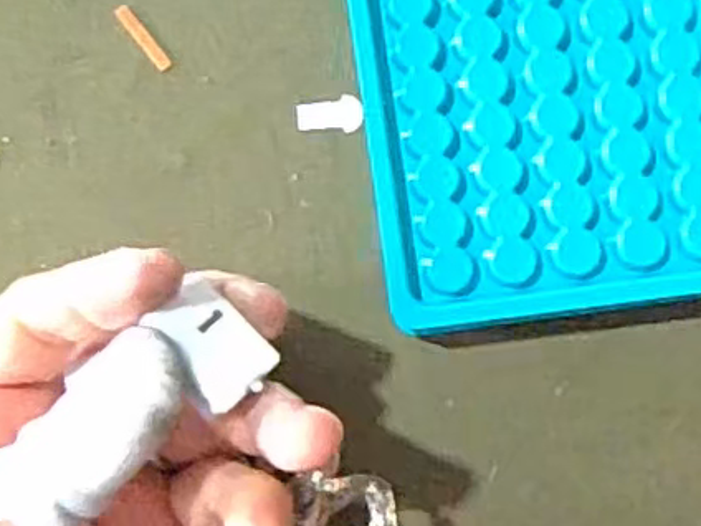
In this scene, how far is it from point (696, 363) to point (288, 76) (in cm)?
13.1

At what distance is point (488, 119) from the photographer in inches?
10.02

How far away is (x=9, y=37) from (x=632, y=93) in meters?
0.167

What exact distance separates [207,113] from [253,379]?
89 millimetres

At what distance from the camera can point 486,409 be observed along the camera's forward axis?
0.266 m

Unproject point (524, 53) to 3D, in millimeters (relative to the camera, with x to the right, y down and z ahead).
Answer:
(44, -53, 256)

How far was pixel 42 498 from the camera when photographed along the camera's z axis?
0.195 metres

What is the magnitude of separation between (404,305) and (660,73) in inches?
3.42

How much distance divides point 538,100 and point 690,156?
0.130 ft

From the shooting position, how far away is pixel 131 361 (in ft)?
0.654

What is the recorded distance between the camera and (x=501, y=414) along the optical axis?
26.6 cm

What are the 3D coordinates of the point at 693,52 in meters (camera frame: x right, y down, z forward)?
(0.085, -0.053, 0.256)

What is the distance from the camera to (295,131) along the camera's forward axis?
0.268m

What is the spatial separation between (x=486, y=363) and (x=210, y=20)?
12.0 centimetres

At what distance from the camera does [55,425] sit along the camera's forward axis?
0.666 ft

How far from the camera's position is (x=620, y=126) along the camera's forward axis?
0.255 m

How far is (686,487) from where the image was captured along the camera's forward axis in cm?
26.4

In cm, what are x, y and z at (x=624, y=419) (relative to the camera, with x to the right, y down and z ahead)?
(7.0, 4.1, 26.5)
